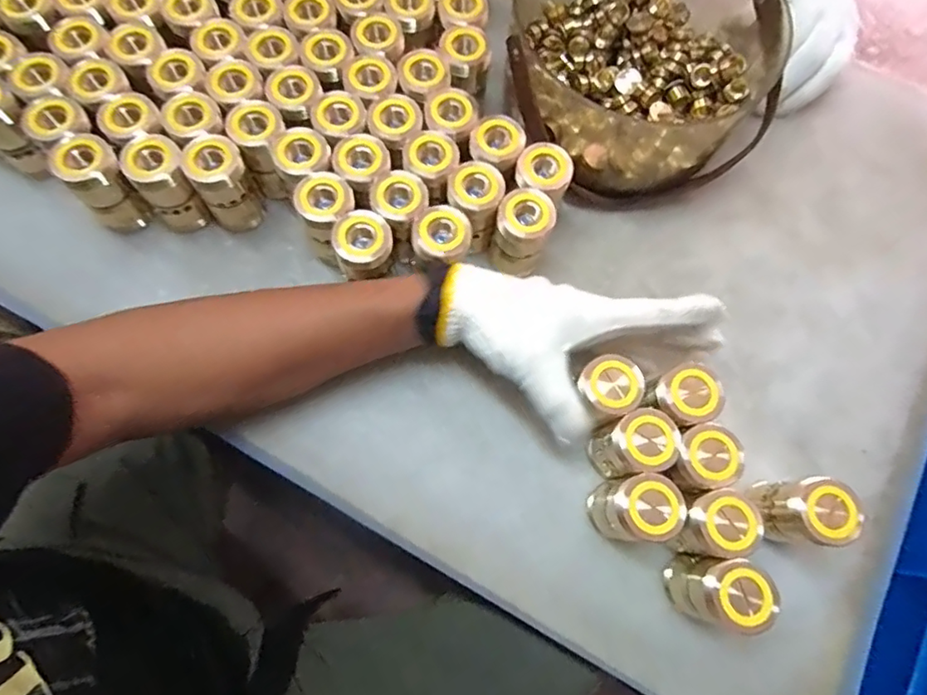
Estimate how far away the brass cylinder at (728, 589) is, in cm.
35.8
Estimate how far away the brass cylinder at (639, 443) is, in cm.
38.0
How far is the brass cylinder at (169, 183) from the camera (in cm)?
41.4
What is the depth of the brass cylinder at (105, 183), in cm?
41.4
